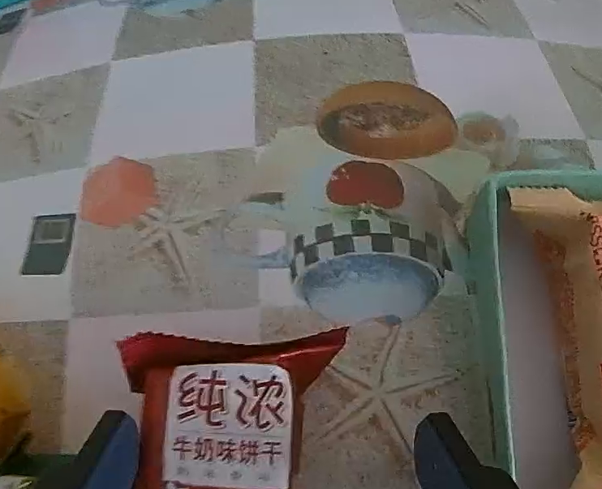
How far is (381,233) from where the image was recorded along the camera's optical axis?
0.164 metres

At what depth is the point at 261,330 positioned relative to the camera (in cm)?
15.1

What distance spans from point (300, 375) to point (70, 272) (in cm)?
9.2

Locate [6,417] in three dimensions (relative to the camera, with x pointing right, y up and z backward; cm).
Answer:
(-8.3, -4.7, -11.7)

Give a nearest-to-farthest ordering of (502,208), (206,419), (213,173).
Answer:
(206,419), (502,208), (213,173)

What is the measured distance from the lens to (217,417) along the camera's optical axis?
116 millimetres

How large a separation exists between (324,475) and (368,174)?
3.98 inches

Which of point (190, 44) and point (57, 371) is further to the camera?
point (190, 44)

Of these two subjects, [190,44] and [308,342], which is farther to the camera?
[190,44]

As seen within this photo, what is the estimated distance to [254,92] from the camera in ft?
0.638

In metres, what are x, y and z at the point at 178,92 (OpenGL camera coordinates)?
(-0.050, 0.064, -0.197)

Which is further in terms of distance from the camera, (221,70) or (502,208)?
(221,70)

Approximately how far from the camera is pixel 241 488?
0.108m

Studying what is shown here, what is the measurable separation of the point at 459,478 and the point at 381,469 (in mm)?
59

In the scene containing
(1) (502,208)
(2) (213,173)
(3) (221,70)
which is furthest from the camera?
(3) (221,70)

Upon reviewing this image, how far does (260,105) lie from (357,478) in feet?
0.457

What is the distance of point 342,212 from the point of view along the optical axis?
0.168m

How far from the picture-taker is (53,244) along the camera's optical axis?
16.8cm

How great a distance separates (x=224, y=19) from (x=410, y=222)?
0.133 m

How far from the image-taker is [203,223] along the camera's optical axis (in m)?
0.168

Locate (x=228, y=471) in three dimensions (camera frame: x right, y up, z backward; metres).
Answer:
(-0.017, -0.054, -0.110)

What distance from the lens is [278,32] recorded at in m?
0.211

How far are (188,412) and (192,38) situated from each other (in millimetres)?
168
